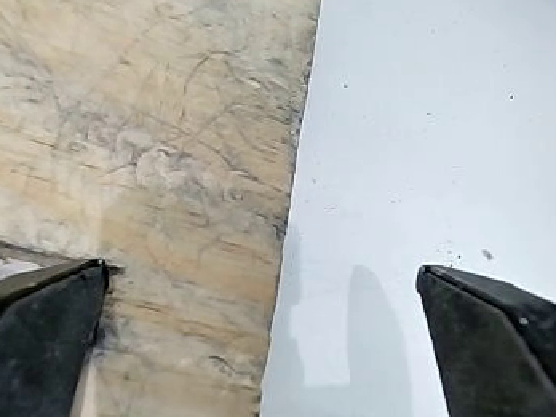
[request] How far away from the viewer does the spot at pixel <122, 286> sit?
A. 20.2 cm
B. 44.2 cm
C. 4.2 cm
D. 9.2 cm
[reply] D
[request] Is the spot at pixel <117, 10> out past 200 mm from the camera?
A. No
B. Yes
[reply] A
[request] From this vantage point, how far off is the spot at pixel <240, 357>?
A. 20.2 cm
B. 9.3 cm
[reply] B
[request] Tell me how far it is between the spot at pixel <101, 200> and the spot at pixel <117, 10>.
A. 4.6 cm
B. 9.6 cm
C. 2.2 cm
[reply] A
